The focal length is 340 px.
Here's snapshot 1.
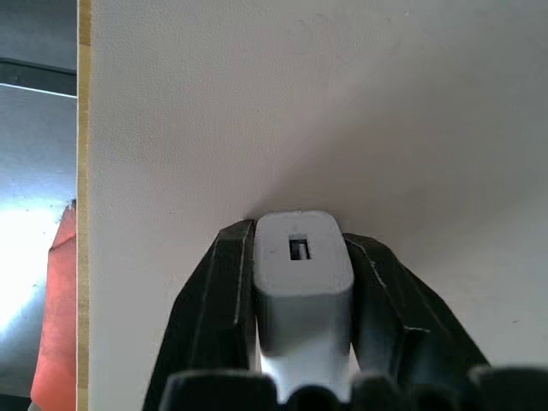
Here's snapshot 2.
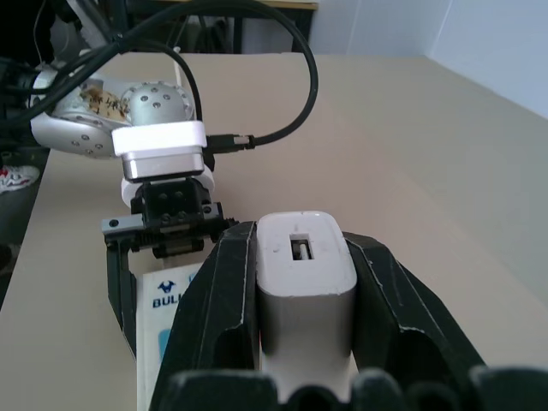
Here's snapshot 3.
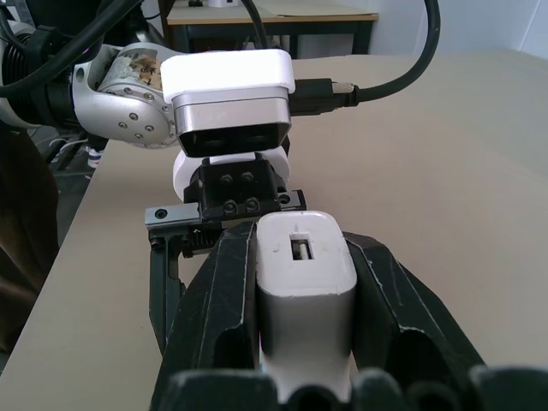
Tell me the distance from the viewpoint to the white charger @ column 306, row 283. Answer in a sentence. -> The range from the camera to the white charger @ column 306, row 283 is 7.1 centimetres.
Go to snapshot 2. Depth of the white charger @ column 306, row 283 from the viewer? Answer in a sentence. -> The camera's distance to the white charger @ column 306, row 283 comes out to 7.2 centimetres.
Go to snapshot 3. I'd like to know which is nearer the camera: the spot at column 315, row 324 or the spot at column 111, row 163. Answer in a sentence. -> Out of the spot at column 315, row 324 and the spot at column 111, row 163, closest to the camera is the spot at column 315, row 324.
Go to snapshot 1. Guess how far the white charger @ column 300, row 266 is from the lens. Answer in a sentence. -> The depth of the white charger @ column 300, row 266 is 7.8 centimetres.
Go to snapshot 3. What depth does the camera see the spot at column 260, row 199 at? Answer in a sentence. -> The image puts the spot at column 260, row 199 at a depth of 15.9 centimetres.
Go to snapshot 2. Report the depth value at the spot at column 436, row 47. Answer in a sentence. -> The estimated depth of the spot at column 436, row 47 from the camera is 89.9 centimetres.
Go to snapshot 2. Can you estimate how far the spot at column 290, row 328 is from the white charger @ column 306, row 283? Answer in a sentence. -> A straight line from the white charger @ column 306, row 283 to the spot at column 290, row 328 would be 1.1 centimetres long.
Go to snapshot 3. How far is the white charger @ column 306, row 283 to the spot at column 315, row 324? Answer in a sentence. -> The distance separating the white charger @ column 306, row 283 and the spot at column 315, row 324 is roughly 0.9 centimetres.
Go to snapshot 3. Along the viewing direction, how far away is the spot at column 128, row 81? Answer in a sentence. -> Along the camera's viewing axis, the spot at column 128, row 81 is 20.6 centimetres out.
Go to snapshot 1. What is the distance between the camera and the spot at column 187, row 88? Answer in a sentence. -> The distance between the lens and the spot at column 187, row 88 is 8.6 centimetres.
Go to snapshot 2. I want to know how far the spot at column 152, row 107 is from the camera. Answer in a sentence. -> The spot at column 152, row 107 sits 23.3 centimetres from the camera.
